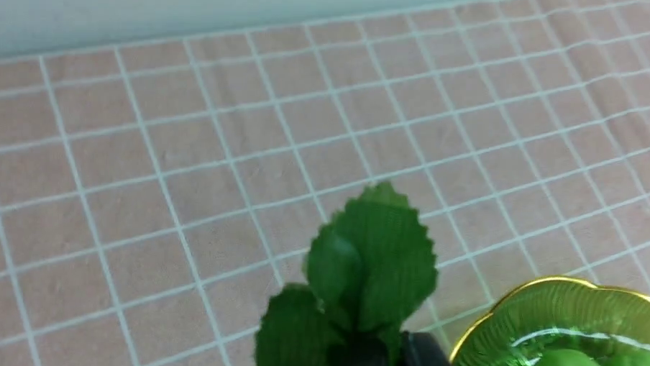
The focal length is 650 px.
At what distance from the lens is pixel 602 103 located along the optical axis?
56.7cm

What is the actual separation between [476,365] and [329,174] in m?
0.160

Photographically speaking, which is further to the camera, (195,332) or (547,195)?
(547,195)

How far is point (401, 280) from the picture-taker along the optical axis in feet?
0.363

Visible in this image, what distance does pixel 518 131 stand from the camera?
0.519m

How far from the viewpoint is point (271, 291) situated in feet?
1.309

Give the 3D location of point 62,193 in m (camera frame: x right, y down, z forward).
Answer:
(-0.150, 0.006, 0.390)

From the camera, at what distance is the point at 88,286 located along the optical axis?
0.371 metres

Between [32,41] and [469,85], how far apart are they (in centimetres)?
31.3

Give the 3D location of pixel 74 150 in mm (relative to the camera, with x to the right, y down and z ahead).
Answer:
(-148, -19, 403)

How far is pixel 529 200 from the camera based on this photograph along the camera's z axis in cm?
49.0

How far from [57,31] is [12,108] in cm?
5.9

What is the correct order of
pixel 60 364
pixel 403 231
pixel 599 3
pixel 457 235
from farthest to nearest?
pixel 599 3
pixel 457 235
pixel 60 364
pixel 403 231

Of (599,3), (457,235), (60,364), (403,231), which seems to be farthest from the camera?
(599,3)

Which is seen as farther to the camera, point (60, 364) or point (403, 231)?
point (60, 364)

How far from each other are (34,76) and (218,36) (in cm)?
12.1

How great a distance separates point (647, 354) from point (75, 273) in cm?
36.4

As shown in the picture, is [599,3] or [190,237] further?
[599,3]

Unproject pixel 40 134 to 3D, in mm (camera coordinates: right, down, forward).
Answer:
(-167, -28, 401)

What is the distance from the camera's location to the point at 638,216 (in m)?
0.517

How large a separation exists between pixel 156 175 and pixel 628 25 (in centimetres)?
48.1

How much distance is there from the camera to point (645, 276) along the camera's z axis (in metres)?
0.491

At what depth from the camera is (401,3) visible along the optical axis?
0.540m
